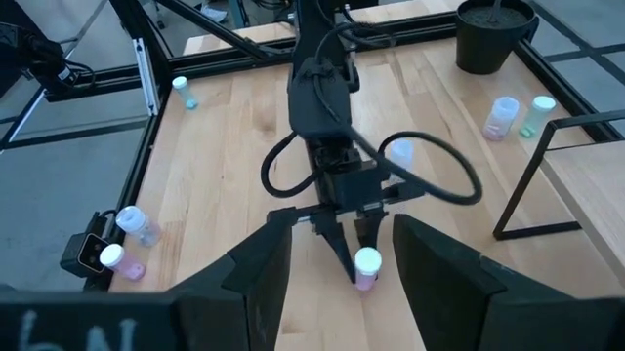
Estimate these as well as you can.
If each half of the frame held a separate inventory, which half's inventory, right or left, would be missing the white bottle at column 133, row 220?
Answer: right
Of the white cap at column 367, row 261 or the white bottle at column 133, row 220, which would a right-moving sweep hit last?
Answer: the white cap
